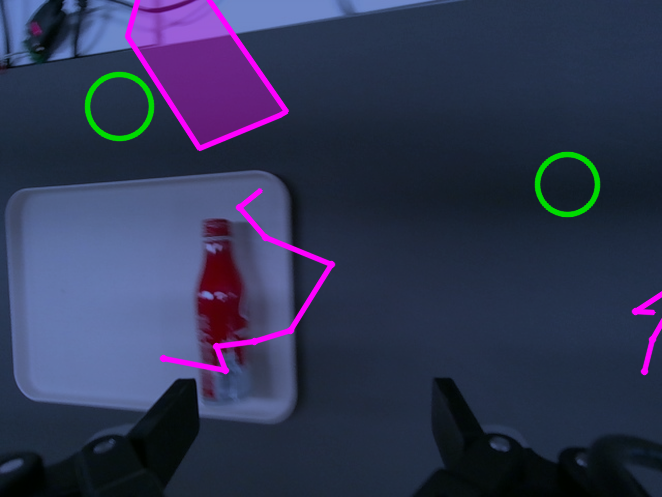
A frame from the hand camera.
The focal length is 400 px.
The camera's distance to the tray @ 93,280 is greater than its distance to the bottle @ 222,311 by 0.081 m.
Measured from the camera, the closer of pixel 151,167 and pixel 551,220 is pixel 551,220.
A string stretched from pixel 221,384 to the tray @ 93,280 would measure 0.222 m.
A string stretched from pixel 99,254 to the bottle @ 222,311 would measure 0.200 m.
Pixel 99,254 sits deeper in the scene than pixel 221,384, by 0.076 m.
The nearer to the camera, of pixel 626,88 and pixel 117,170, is pixel 626,88.
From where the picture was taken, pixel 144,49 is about 0.477 m away.
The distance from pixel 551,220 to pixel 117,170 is 0.487 m.
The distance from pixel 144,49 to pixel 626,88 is 0.520 m.
